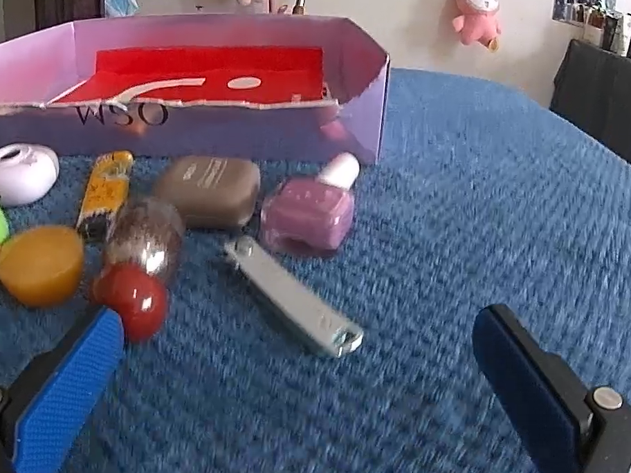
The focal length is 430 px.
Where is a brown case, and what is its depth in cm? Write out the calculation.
Position in the image: (209, 191)
Edge pixels: (152, 189), (257, 196)
Span in the image = sqrt((257 - 152)^2 + (196 - 189)^2) = 105 px
Real span ≈ 4.8 cm
Distance = focal length * real span / span in the image = 430 * 4.8 / 105 = 19.7 cm
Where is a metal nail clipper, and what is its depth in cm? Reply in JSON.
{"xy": [292, 294], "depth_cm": 14.1}
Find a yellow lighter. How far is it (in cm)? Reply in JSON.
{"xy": [105, 191], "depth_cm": 19.3}
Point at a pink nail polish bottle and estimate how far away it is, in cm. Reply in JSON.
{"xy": [312, 215], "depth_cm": 17.0}
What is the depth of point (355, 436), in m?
0.100
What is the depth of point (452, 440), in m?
0.096
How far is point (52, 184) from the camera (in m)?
0.203
